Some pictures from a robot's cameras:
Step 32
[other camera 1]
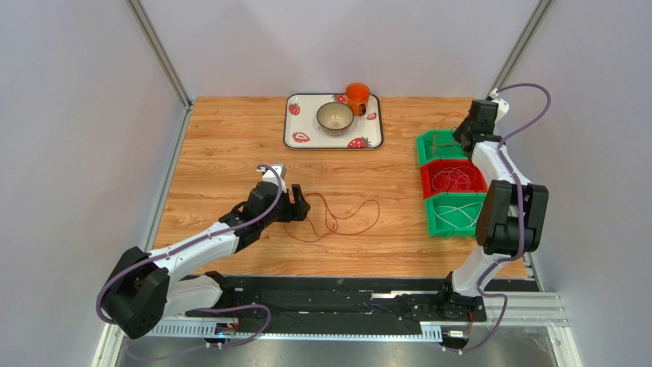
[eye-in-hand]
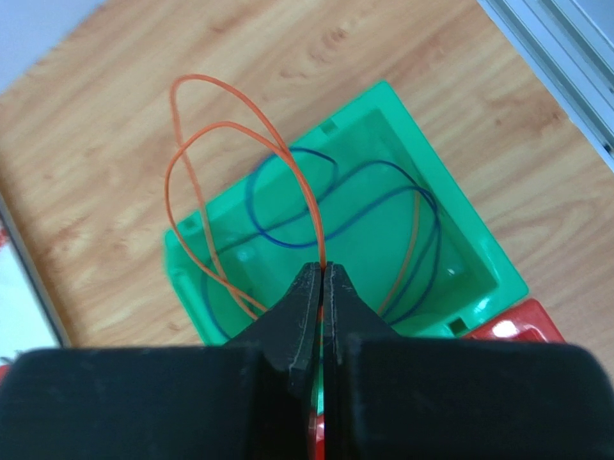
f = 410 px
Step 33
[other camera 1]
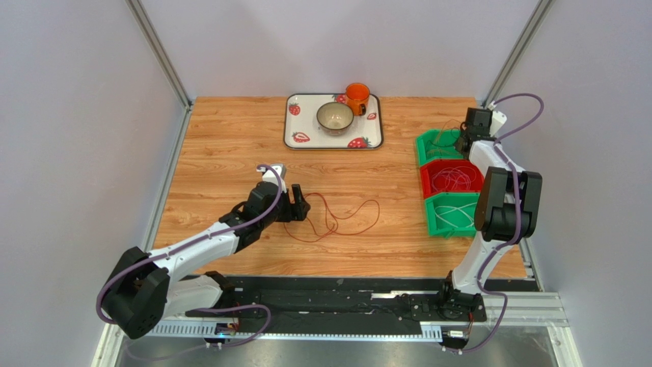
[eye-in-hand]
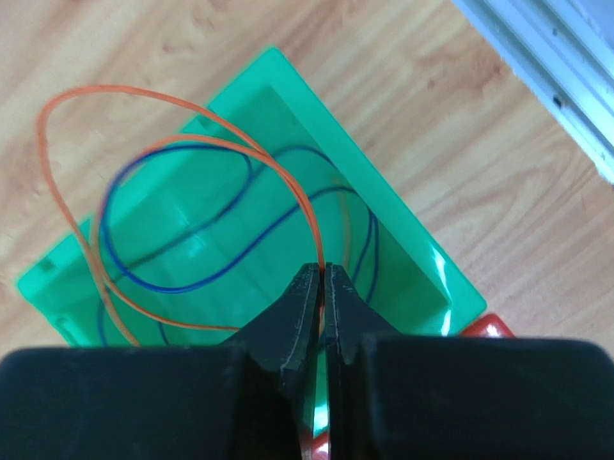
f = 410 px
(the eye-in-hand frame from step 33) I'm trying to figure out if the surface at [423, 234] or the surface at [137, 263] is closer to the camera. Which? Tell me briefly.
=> Should be the surface at [423, 234].
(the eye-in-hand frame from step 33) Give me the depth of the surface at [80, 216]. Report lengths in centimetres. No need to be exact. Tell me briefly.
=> Roughly 25 cm.
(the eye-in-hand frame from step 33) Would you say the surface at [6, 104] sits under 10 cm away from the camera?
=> No.
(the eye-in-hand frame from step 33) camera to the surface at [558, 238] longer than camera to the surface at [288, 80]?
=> Yes.
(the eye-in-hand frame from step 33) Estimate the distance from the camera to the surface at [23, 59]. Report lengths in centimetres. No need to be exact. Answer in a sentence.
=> I'd estimate 25 cm.
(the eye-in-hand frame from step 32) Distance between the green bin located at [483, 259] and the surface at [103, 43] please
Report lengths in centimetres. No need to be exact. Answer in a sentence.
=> They're about 34 cm apart.
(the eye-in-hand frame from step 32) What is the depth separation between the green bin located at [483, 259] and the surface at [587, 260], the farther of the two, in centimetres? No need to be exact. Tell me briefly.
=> Something like 6 cm.
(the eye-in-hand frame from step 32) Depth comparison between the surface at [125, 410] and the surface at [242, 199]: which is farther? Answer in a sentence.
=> I think the surface at [242, 199].
